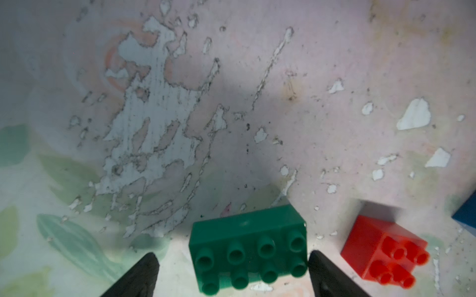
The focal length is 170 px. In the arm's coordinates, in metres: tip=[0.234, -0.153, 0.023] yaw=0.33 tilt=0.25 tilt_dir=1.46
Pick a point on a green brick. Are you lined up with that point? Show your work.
Green brick: at (248, 244)
Spot straight below the gripper: (232, 253)
Error right in the picture ~ 0.007 m
Error up in the picture ~ 0.011 m
Picture right, in the arm's axes = (cos(yaw), sin(yaw)) = (cos(0.33), sin(0.33)) = (0.946, 0.324)
Picture up, in the arm's axes = (-sin(yaw), cos(yaw)) = (-0.324, 0.946)
Move = error right * picture right + error up * picture up = 0.007 * (0.946, 0.324) + 0.011 * (-0.324, 0.946) = (0.003, 0.013) m
New position = tip + move = (0.234, -0.153) + (0.003, 0.013) = (0.237, -0.140) m
Length of the move = sqrt(0.003**2 + 0.013**2) = 0.013 m
Lined up (within 0.02 m)? 0.013 < 0.02, so yes
